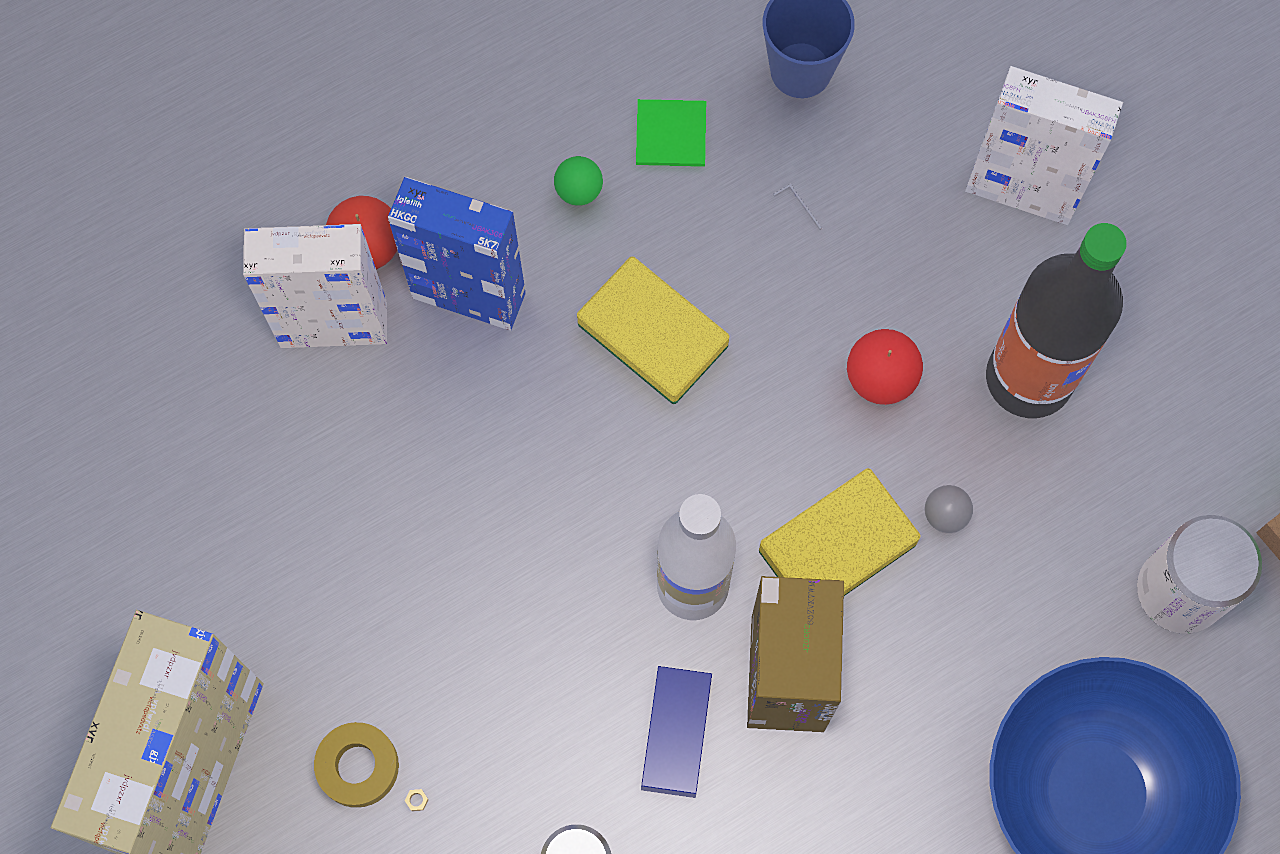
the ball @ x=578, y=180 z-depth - 1.77 m
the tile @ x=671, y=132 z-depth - 1.82 m
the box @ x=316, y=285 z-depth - 1.63 m
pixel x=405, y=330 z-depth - 1.77 m
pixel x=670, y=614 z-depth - 1.70 m
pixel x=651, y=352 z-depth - 1.74 m
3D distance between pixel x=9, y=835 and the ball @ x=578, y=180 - 0.71 m
